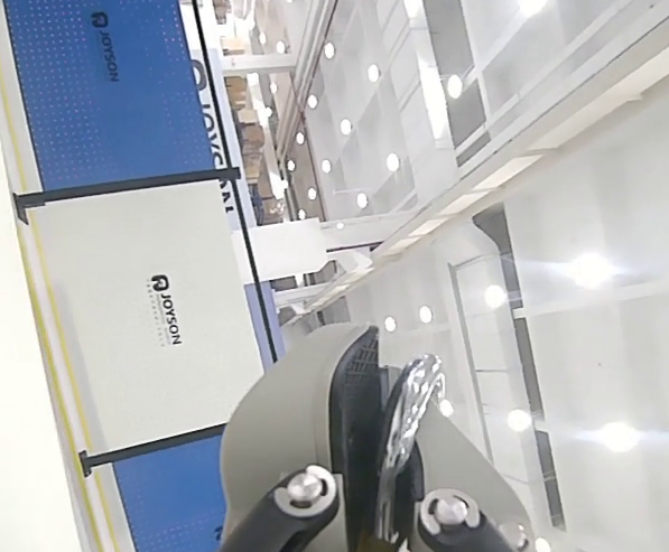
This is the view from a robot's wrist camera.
Operator: Is the separation between the spot at pixel column 5, row 105 and the camera under 6m?
(a) No
(b) Yes
Robot: (b) Yes
Operator: Measure how far the spot at pixel column 5, row 105 and the spot at pixel column 431, row 29 are from each other.
(a) 5.1m
(b) 3.2m
(c) 2.1m
Robot: (a) 5.1m
Operator: Need depth of the spot at pixel column 121, row 305 from the camera.
(a) 5.1m
(b) 3.6m
(c) 2.5m
Robot: (c) 2.5m
Operator: How much is the distance from the spot at pixel column 121, row 305 to the spot at pixel column 86, row 493?
(a) 0.5m
(b) 0.8m
Robot: (b) 0.8m
Operator: Is the distance from the camera to the spot at pixel column 427, row 467 smaller than the distance from the camera to the spot at pixel column 431, row 29?
(a) No
(b) Yes
Robot: (b) Yes
Operator: What's the camera depth reading for the spot at pixel column 86, row 493?
(a) 2.3m
(b) 4.7m
Robot: (a) 2.3m
